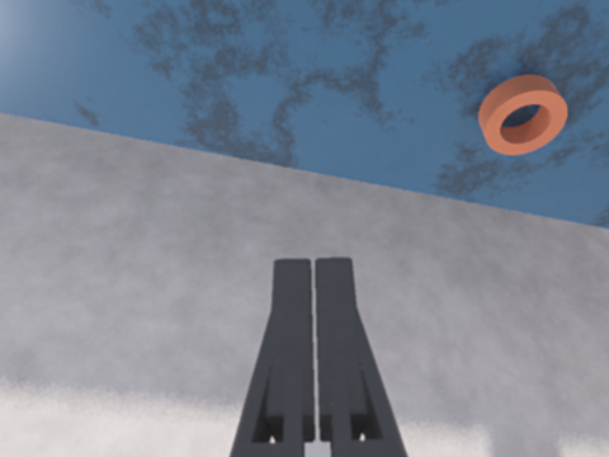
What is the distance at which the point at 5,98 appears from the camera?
0.981 ft

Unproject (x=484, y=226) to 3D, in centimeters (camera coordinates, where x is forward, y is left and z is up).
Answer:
(88.0, -38.9, 0.4)

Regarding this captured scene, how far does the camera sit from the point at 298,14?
0.245 meters

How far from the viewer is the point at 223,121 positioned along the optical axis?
1.000ft

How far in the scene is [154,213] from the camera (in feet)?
2.364

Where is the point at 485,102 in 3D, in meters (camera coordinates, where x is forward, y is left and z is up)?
(0.280, -0.125, 0.087)

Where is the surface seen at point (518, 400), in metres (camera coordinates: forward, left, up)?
(0.637, -0.336, -0.268)

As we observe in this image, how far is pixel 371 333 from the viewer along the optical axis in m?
0.659

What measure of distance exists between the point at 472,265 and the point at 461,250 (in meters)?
0.038

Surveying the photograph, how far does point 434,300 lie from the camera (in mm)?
727

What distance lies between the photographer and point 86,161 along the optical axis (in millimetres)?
764

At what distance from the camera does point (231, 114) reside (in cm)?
30.0

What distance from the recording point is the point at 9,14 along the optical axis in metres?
0.254
